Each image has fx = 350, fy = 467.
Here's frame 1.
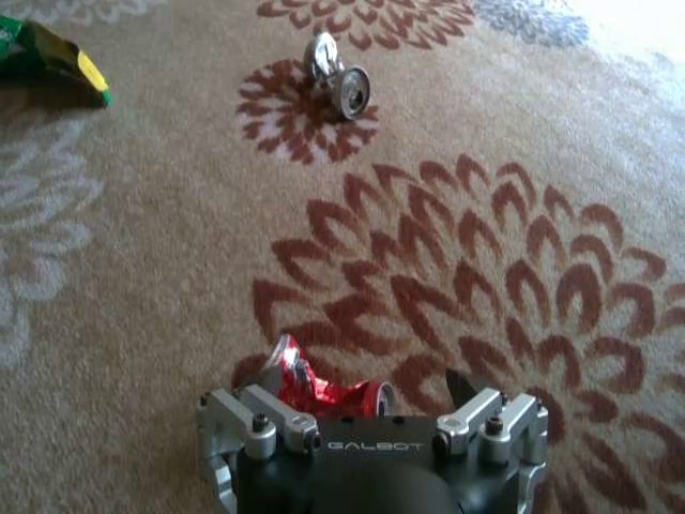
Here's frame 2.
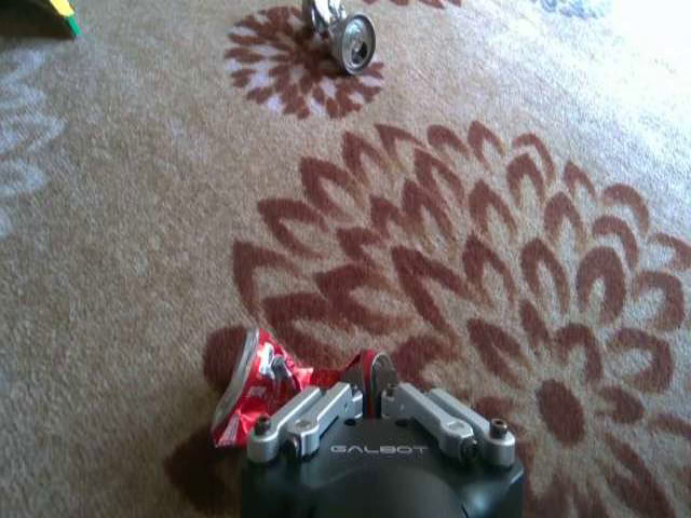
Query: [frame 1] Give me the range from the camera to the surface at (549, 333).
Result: That's 14.5 inches.
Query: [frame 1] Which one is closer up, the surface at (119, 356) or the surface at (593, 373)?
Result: It's the surface at (119, 356).
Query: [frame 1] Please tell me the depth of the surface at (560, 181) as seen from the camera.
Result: Looks like 19.9 inches.
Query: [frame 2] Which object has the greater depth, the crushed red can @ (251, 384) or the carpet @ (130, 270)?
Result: the carpet
